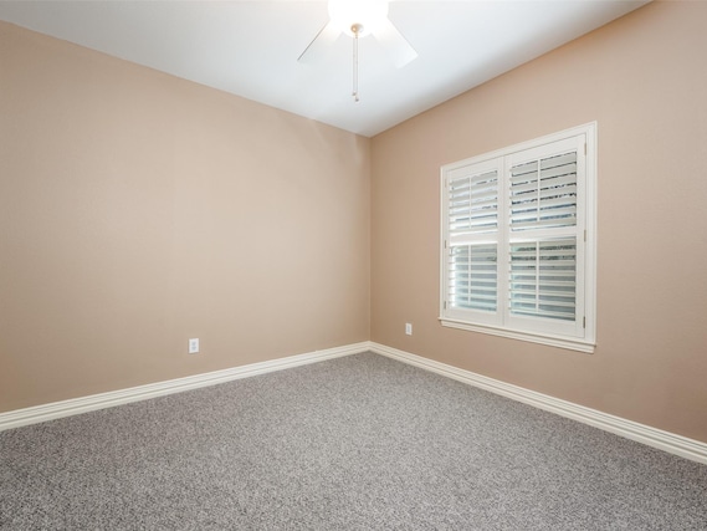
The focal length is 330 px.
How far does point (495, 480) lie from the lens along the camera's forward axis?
1.58 metres

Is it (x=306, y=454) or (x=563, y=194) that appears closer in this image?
(x=306, y=454)

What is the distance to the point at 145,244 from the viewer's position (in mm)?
2461

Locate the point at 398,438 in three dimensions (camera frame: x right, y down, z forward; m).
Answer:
(0.26, 1.01, 1.95)

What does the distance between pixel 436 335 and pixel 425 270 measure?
623 mm

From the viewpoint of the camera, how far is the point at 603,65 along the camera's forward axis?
211 centimetres

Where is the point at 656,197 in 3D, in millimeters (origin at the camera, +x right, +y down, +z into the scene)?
(1704, -385, 1906)

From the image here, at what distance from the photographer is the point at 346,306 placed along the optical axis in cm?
368

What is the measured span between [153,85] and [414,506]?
3195 millimetres

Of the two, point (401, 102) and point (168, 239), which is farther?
point (401, 102)

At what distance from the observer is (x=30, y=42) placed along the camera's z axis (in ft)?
6.75

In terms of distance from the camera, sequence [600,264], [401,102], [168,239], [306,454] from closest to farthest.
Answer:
[306,454] < [600,264] < [168,239] < [401,102]

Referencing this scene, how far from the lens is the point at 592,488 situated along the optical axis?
60.3 inches

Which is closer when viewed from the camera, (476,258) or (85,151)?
(85,151)

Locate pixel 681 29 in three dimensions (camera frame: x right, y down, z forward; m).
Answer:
(1.76, -1.27, 1.83)

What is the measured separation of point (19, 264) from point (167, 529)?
1.87m

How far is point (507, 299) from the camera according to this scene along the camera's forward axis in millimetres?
2586

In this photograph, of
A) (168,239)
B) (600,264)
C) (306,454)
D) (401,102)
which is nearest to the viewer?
(306,454)

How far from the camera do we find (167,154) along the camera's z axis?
256cm

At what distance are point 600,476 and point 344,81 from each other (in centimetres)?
300

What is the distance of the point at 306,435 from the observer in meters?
1.95

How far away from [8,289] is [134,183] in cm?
100

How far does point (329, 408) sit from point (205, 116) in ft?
8.32
